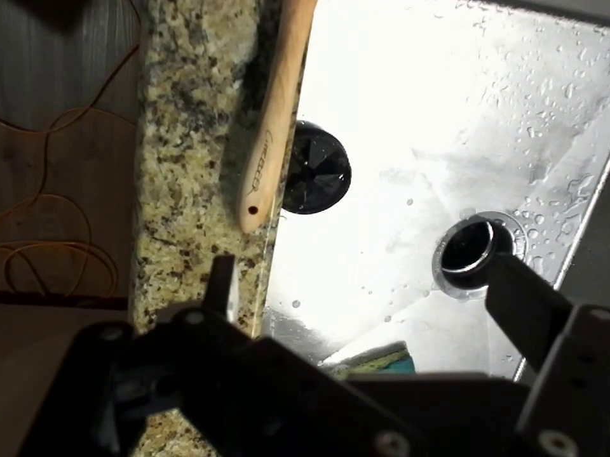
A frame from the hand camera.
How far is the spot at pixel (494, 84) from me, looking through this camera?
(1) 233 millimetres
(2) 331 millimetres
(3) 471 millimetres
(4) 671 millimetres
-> (3) 471 millimetres
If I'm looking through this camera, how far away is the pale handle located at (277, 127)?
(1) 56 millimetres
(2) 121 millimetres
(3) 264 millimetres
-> (3) 264 millimetres
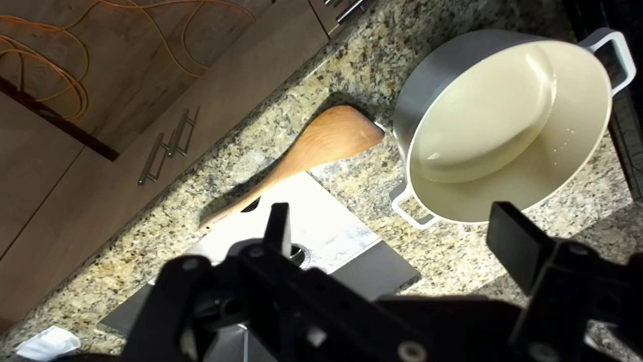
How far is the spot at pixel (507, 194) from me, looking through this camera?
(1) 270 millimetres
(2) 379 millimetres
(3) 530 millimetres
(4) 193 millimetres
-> (3) 530 millimetres
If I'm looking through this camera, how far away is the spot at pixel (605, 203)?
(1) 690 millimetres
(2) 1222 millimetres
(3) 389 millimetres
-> (1) 690 millimetres
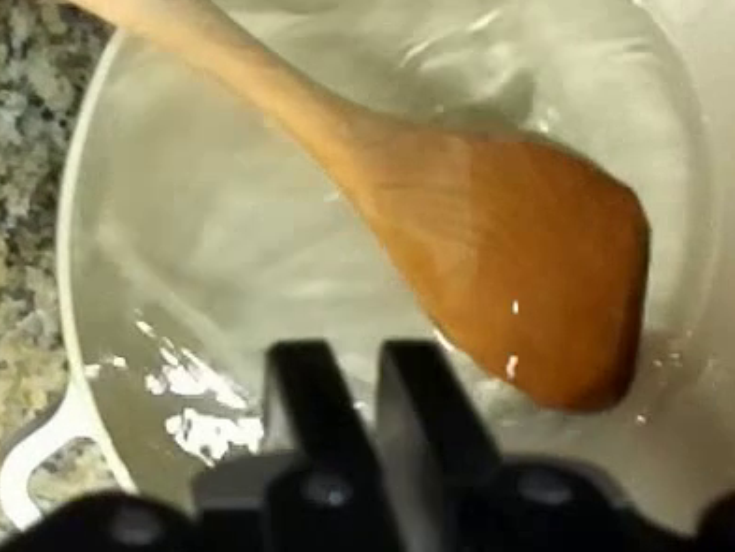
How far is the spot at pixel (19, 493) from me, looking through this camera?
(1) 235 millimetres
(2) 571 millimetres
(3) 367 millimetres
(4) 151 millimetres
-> (3) 367 millimetres
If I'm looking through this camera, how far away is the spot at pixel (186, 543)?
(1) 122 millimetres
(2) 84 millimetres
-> (1) 122 millimetres
